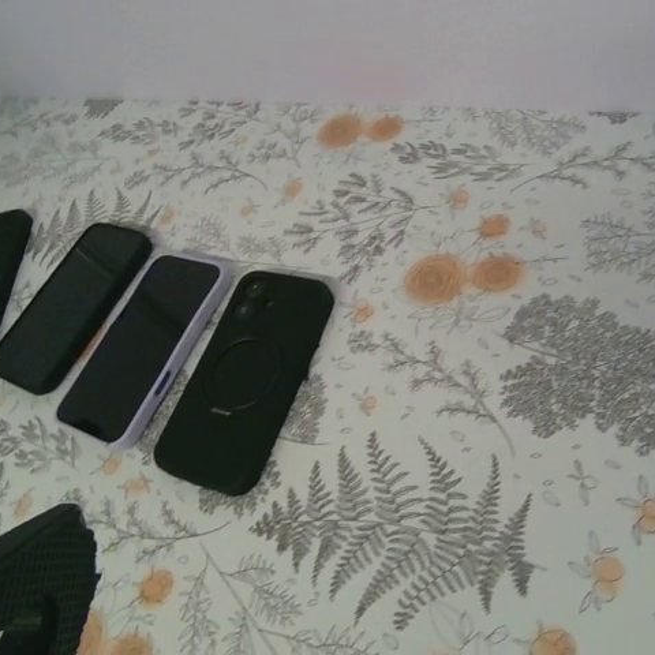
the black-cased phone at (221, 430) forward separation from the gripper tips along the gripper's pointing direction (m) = 0.229
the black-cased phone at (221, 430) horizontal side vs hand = left
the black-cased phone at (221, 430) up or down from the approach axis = down
